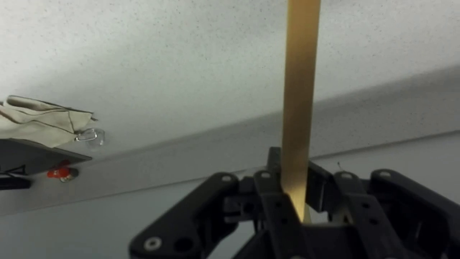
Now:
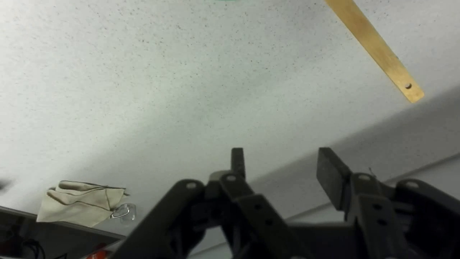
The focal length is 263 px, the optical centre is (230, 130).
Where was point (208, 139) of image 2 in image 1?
[200, 73]
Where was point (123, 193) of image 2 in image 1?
[90, 118]
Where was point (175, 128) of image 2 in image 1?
[161, 53]
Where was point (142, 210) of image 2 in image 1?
[112, 137]
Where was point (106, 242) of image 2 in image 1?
[69, 160]
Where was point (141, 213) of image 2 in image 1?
[110, 138]
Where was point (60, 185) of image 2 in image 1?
[9, 101]
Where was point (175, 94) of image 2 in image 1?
[167, 8]
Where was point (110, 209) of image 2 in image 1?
[75, 132]
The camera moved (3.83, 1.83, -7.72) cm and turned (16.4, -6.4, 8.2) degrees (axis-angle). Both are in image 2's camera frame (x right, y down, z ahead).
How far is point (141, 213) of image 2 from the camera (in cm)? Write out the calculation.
In image 1: (110, 138)
Lens distortion: small
Without the rotation = (110, 138) rotated by (-16.4, 6.4, -8.2) degrees = (146, 230)
Parallax in y = 230 - 213 = 17 px
Pixels from centre = 230 - 130 = 100 px
Depth = (focal length * move down - pixels from centre * move ahead) / parallax = (263 * 1.83 - 100 * (-7.72)) / 17 = (481.29 - (-772)) / 17 = 1253.29 / 17 = 73.7 cm
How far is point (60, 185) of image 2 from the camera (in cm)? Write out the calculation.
In image 1: (9, 101)
Lens distortion: small
Without the rotation = (9, 101) rotated by (-16.4, 6.4, -8.2) degrees = (54, 204)
Parallax in y = 204 - 185 = 19 px
Pixels from centre = 204 - 130 = 74 px
Depth = (focal length * move down - pixels from centre * move ahead) / parallax = (263 * 1.83 - 74 * (-7.72)) / 19 = (481.29 - (-571.28)) / 19 = 1052.57 / 19 = 55.4 cm
